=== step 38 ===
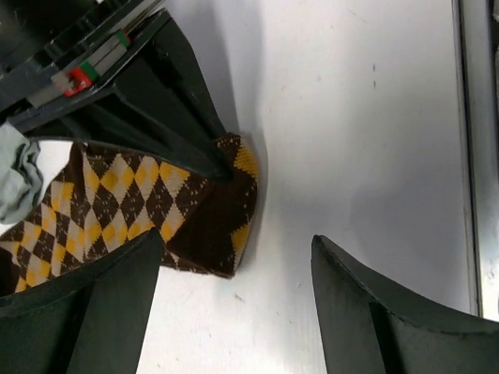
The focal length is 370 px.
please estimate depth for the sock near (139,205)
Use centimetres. About 24.5 cm
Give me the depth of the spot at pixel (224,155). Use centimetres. About 19.1 cm
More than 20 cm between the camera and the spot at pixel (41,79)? No
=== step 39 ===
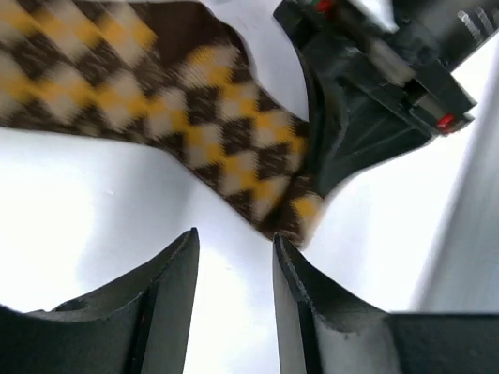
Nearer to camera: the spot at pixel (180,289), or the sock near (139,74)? The spot at pixel (180,289)
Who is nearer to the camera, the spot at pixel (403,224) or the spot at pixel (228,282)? The spot at pixel (228,282)
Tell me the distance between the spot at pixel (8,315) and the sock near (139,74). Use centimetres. About 19.7 cm
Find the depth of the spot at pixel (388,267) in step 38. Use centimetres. About 16.0 cm
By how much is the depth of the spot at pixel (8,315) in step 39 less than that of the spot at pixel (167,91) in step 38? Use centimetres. 12.7 cm
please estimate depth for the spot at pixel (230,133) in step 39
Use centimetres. About 23.5 cm
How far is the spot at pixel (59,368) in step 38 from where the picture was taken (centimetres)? About 7.2 cm
